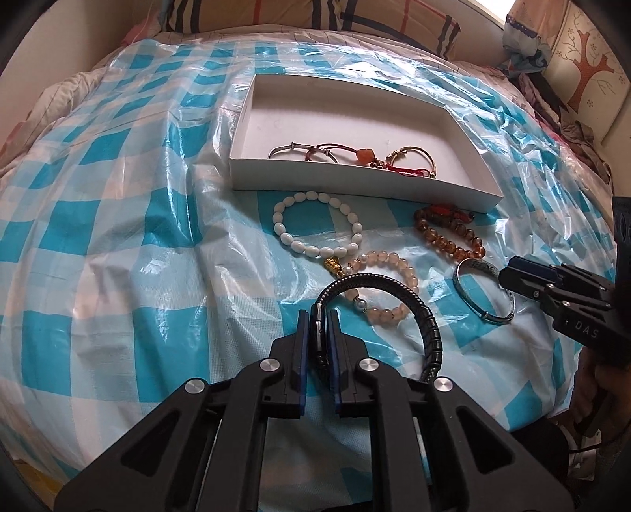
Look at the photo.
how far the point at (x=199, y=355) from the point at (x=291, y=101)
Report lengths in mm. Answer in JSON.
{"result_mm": 301}
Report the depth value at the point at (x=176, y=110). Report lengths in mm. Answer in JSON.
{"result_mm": 228}
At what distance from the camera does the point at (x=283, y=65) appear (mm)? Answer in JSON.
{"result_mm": 363}
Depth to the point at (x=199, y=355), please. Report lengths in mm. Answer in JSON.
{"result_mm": 110}
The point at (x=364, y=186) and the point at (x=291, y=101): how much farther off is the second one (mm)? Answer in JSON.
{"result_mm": 71}
